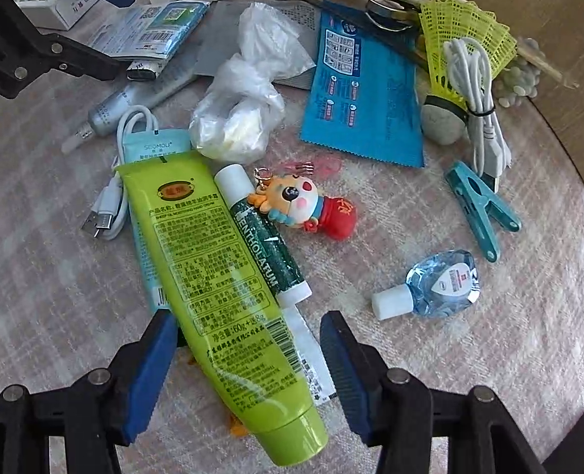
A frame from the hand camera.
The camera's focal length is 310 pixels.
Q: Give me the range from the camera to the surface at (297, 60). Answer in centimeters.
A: 14.7 cm
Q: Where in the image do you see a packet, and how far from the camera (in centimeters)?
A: (159, 29), 14.5 cm
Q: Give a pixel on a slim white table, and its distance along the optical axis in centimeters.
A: not found
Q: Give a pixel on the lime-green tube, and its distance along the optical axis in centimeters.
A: (216, 292), 12.2 cm
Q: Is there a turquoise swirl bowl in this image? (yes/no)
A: no
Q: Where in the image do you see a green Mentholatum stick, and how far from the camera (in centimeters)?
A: (264, 236), 13.4 cm
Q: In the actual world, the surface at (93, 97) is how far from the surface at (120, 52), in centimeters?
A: 3.9 cm
